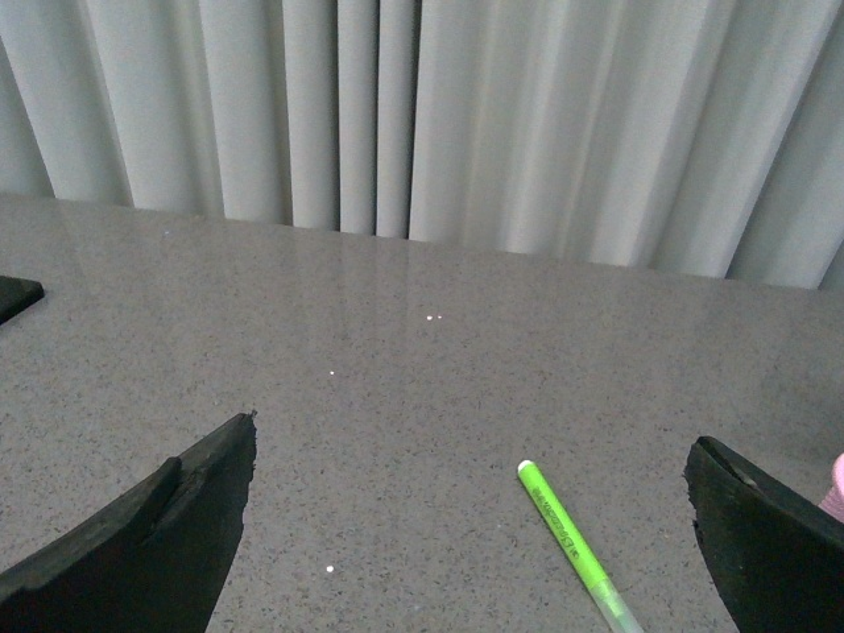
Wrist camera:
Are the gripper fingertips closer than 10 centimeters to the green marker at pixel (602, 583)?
No
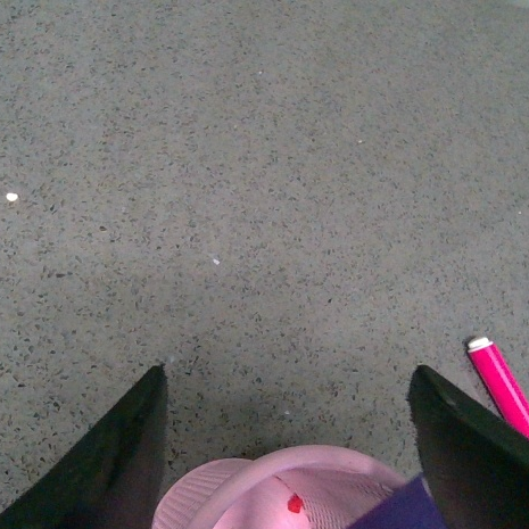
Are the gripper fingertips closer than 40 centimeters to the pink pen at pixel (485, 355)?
Yes
